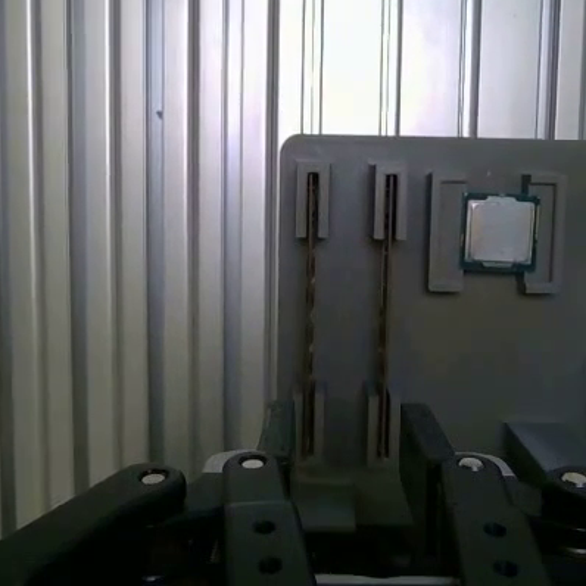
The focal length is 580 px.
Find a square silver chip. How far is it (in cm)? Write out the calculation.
Location: (501, 220)
Endpoints: (497, 268), (501, 196)
Size in the image = √((501 - 497)² + (268 - 196)²) = 72 px
True size ≈ 3.4 cm
Depth = focal length × true size / size in the image = 580 × 3.4 / 72 = 27.4 cm
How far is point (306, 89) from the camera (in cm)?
28.9
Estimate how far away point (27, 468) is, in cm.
30.4
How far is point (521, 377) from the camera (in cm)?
29.3
